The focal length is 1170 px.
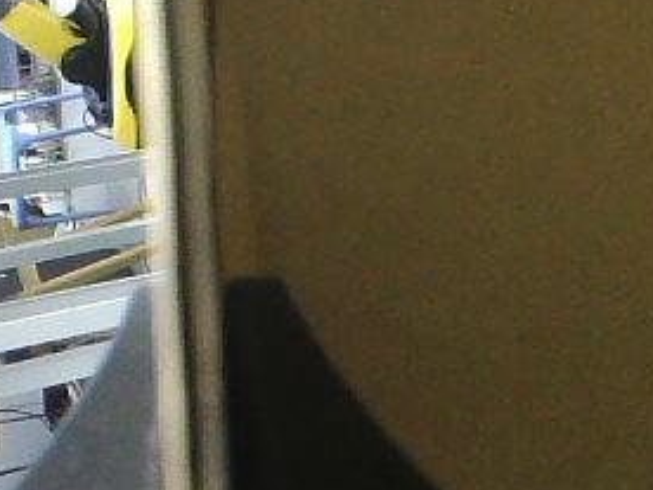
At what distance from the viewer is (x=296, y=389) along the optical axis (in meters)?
0.096

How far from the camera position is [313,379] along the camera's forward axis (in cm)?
9.7

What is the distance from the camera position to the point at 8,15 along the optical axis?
4008 millimetres

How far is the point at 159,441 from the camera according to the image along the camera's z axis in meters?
0.088
